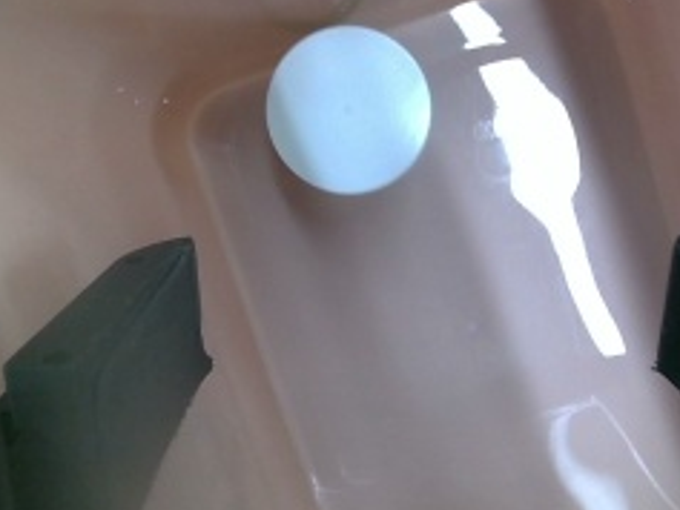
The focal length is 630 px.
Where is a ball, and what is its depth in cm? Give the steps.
Position in the image: (345, 107)
Opposite edges: (348, 27), (348, 193)
Apparent size = 193 - 27 = 166 px
Actual size: about 4.0 cm
Distance from the camera = focal length * actual size / apparent size = 630 * 4.0 / 166 = 15.2 cm
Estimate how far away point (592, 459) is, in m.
0.218
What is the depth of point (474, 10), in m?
0.201
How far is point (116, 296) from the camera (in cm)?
7.9
